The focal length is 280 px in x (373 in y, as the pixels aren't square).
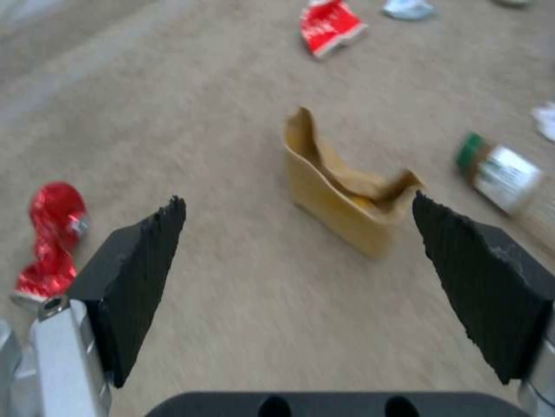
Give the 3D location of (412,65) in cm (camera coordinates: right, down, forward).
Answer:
(26.8, -21.2, 55.8)

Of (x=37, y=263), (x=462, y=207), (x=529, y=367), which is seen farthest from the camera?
(x=462, y=207)

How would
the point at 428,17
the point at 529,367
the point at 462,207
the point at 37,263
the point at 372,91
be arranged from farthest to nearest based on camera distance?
1. the point at 428,17
2. the point at 372,91
3. the point at 462,207
4. the point at 37,263
5. the point at 529,367

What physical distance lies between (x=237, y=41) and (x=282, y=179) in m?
0.328

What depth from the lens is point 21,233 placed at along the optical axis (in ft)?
1.167

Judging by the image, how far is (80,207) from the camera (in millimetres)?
344

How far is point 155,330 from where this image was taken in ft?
0.959

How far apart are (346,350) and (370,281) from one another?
0.070 metres

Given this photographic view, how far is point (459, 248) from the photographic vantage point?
0.098m

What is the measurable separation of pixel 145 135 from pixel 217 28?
11.75 inches

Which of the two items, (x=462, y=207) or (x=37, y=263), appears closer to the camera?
(x=37, y=263)

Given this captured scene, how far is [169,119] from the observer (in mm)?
471

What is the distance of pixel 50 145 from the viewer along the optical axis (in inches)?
17.33

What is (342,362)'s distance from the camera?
276 millimetres

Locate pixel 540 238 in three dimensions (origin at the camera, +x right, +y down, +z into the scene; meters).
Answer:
(0.322, 0.029, 0.343)

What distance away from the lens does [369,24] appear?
649 mm

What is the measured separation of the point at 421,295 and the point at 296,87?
0.339 metres

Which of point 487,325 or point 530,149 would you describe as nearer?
point 487,325

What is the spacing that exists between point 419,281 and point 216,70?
44.7 cm

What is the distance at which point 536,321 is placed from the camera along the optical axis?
0.233 feet

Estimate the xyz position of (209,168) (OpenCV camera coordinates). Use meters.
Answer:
(-0.100, -0.043, 0.413)

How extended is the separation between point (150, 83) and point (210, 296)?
365 mm

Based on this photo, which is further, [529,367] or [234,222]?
[234,222]
